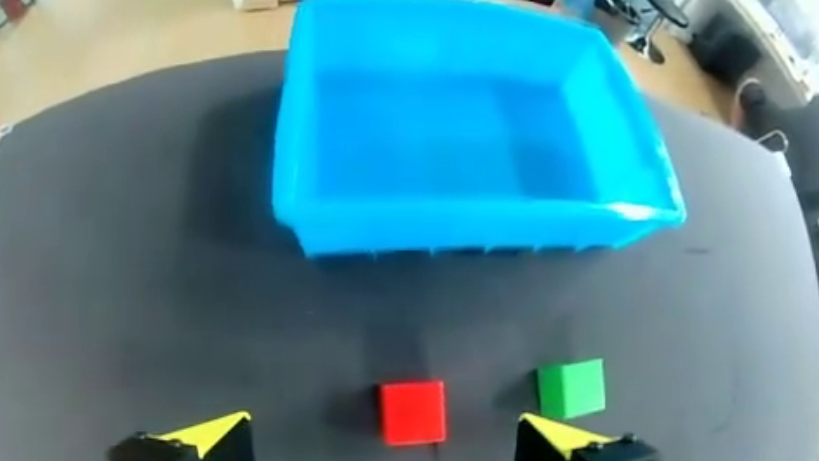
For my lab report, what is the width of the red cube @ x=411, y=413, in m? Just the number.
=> 0.031
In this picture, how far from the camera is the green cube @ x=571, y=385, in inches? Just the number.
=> 6.9
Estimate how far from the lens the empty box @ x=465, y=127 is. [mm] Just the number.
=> 238
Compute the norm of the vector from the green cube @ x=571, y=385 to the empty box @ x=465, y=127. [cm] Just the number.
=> 18.3
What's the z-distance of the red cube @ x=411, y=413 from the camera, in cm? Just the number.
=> 16.7
